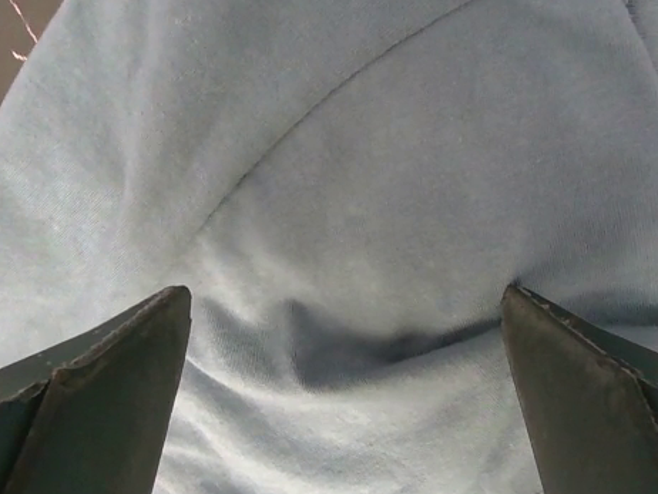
### Does point <230, 387> lie beyond 0.1 m of the camera?
Yes

### Does point <27, 234> lie beyond 0.43 m of the camera?
No

### Does point <208, 168> lie beyond 0.07 m of the camera?
Yes

### Does point <117, 87> lie beyond 0.4 m of the camera?
No

### Does point <509, 281> lie beyond 0.3 m of the camera?
No

### Does point <128, 400> lie beyond 0.19 m of the camera?
No

### Point <56, 356> is how far from the camera? Reply in plain English.
The camera is 0.10 m from point <56, 356>.

